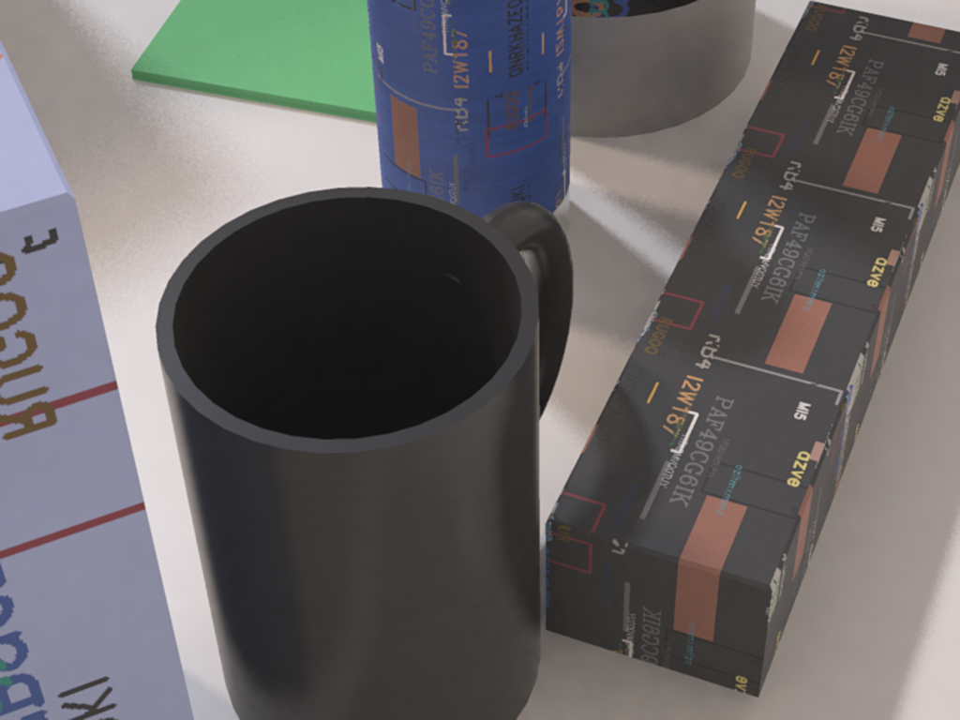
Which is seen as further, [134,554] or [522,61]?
[522,61]

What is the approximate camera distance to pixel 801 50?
497 millimetres

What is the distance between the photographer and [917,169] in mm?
462

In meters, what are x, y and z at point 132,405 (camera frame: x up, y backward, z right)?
(-0.011, -0.466, -0.084)

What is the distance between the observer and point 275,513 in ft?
1.090

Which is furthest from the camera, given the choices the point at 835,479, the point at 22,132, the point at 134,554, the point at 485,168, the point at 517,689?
the point at 485,168

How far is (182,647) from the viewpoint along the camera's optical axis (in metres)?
0.415

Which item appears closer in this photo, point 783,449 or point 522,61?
point 783,449

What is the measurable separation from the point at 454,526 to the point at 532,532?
3.3 cm

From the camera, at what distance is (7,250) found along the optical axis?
258mm

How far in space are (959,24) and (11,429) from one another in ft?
1.213

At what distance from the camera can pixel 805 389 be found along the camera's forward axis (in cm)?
41.2

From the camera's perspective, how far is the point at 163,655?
1.078 feet

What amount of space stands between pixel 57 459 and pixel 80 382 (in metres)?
0.015

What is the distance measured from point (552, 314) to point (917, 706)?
0.111m

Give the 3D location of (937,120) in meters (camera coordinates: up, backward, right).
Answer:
(0.059, -0.475, 0.112)

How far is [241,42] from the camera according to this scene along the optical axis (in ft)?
1.844
